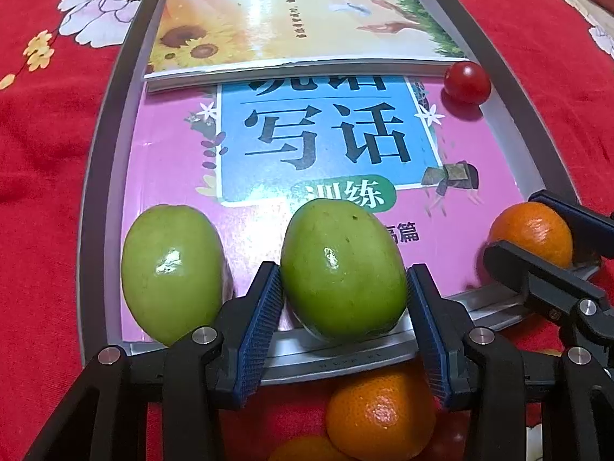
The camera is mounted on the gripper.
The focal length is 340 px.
A grasp on the green fruit at pixel x=344, y=272 requires a jaw opening of about 4.2 cm.
By my estimate, the green fruit at pixel x=344, y=272 is 9.9 cm from the camera.
